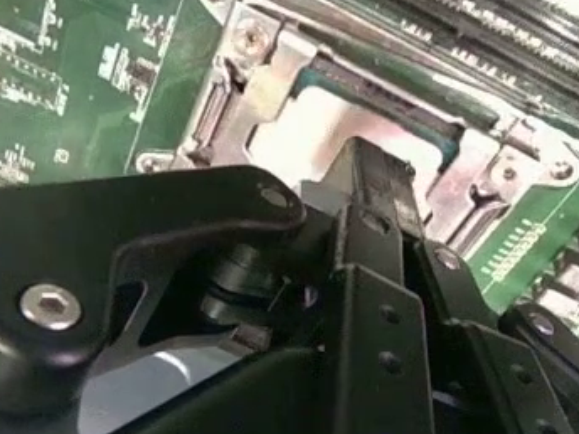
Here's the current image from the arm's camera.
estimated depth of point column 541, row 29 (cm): 14.5
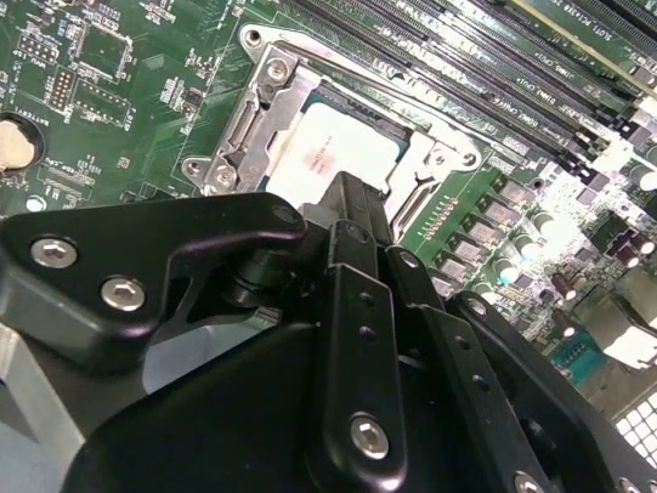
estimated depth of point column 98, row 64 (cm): 17.1
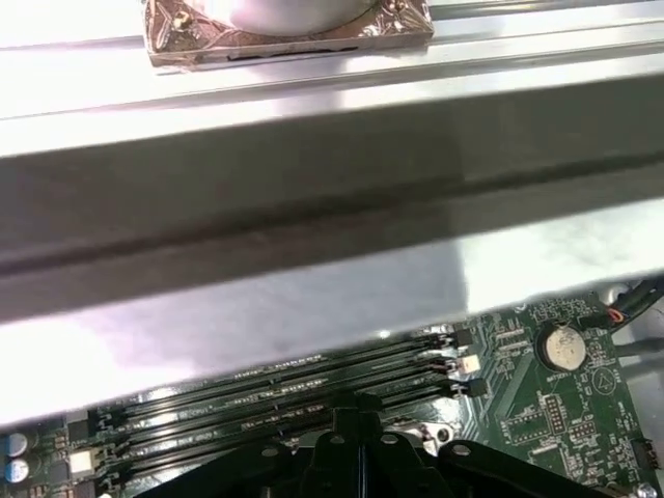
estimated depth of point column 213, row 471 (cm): 9.5
